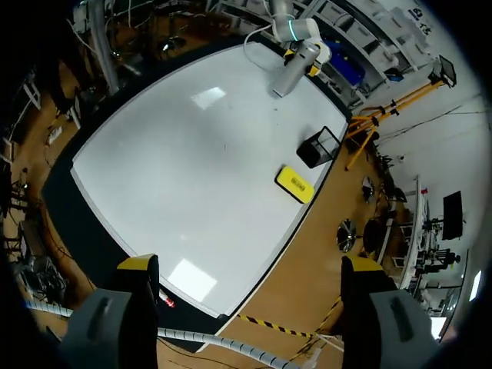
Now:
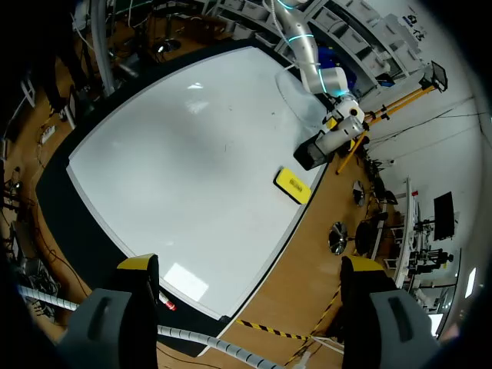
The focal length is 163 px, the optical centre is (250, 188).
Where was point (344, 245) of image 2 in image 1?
[352, 243]
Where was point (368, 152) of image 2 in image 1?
[378, 148]
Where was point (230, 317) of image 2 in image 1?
[228, 316]
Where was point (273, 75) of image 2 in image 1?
[276, 71]
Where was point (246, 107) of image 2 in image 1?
[248, 104]
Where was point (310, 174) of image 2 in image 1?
[314, 172]
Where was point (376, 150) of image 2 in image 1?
[386, 146]
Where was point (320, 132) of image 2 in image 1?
[324, 128]
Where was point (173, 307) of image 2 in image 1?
[172, 304]
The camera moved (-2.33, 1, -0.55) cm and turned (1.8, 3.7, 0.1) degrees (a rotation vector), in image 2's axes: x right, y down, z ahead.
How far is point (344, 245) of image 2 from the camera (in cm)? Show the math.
Match in image 1: (352, 243)
Lens distortion: too large to triangulate
Estimated depth ≈ 155.2 cm
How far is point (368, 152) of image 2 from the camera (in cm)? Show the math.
Match in image 1: (378, 148)
Lens distortion: too large to triangulate
Estimated depth ≈ 218.7 cm
